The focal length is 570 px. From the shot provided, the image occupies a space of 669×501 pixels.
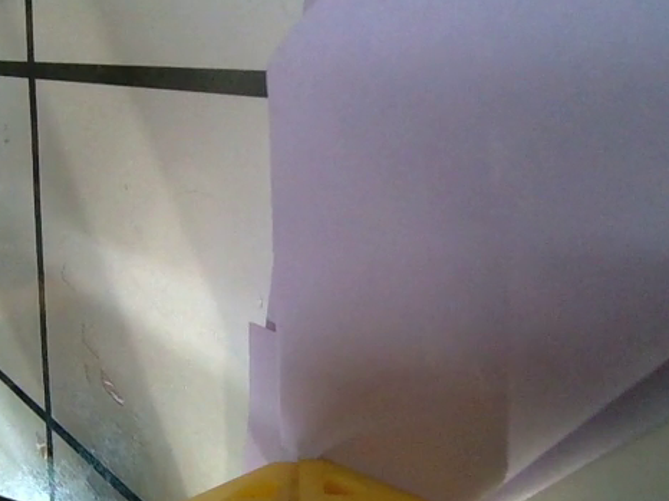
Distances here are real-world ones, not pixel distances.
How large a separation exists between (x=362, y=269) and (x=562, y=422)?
0.031m

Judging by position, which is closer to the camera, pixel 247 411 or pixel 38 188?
pixel 247 411

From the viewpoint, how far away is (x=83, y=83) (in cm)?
12.3

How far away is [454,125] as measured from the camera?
2.71 inches

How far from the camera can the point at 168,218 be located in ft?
0.359

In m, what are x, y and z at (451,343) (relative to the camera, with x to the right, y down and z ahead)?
(0.015, 0.012, 0.073)

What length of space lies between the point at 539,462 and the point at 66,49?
0.408 ft

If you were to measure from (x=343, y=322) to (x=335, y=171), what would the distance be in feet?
0.071

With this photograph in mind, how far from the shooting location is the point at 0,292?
0.172 meters

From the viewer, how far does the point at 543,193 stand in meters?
0.063

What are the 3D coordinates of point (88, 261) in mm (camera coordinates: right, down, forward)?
(-60, 3, 132)

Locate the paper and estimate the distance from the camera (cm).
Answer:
(501,205), 6.7 cm

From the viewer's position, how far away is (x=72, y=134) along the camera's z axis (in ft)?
0.423

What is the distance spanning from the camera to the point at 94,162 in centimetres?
12.5

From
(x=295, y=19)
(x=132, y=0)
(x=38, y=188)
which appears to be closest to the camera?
(x=295, y=19)

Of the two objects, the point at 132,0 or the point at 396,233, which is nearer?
the point at 396,233

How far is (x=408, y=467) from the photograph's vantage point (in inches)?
3.11
